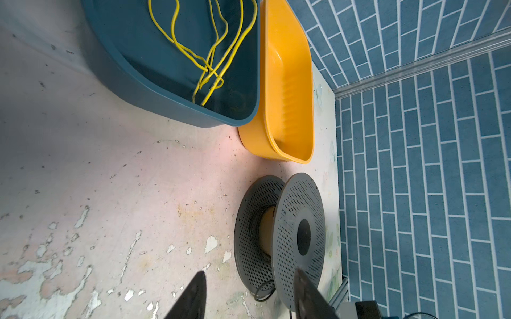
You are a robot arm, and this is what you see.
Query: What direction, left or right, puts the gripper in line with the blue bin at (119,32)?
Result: left
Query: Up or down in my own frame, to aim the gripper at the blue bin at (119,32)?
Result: up
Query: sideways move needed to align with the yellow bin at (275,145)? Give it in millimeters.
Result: right: 40 millimeters
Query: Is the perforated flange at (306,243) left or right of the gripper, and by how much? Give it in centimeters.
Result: right: 10.3 centimeters
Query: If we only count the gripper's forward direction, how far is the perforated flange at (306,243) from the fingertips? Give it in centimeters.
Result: 16.6 centimeters
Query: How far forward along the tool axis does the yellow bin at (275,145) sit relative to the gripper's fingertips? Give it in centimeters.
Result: 17.2 centimeters
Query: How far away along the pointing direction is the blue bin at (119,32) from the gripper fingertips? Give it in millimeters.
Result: 142 millimeters
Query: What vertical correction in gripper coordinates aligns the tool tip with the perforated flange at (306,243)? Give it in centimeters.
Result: down: 15.2 centimeters
